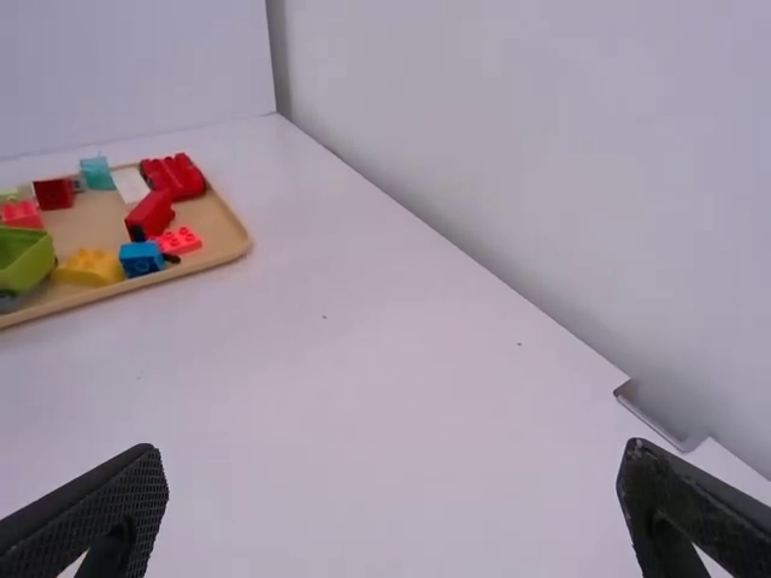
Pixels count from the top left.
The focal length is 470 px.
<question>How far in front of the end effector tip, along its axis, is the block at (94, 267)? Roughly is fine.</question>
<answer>roughly 33 cm</answer>
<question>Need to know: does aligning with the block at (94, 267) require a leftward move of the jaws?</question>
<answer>yes</answer>
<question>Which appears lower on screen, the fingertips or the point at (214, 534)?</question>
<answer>the point at (214, 534)</answer>
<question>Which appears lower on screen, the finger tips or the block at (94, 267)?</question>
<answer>the finger tips</answer>
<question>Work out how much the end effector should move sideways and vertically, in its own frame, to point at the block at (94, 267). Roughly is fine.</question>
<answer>left: 27 cm / down: 9 cm</answer>
